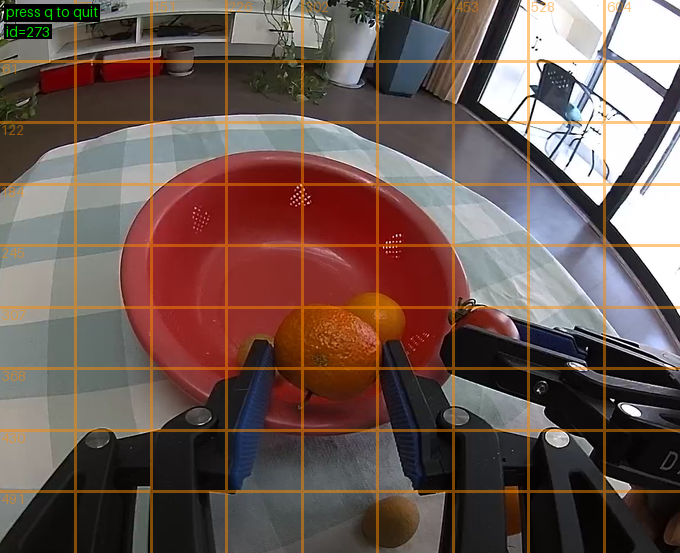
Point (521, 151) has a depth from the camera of 81.9 inches.
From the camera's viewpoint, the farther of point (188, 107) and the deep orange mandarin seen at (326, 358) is point (188, 107).
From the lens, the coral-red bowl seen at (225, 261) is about 9.1 inches away.
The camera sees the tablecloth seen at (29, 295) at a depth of 6.5 inches.
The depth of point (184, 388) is 4.7 inches.
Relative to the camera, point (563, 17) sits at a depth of 81.2 inches.
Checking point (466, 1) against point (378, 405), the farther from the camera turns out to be point (466, 1).
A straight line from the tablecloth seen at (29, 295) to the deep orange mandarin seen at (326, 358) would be 8.5 inches long.
